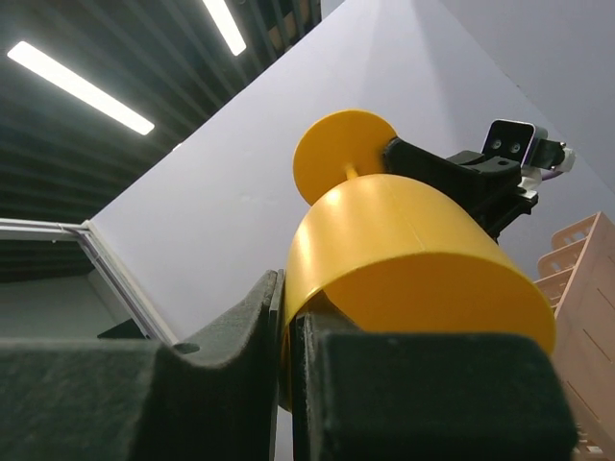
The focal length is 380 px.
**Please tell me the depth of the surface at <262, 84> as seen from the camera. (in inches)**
Roughly 37.2 inches from the viewpoint.

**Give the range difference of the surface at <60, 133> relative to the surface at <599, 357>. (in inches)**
by 72.7 inches

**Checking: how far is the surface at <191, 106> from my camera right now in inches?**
115.8 inches.

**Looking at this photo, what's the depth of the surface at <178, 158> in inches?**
38.1 inches or so.

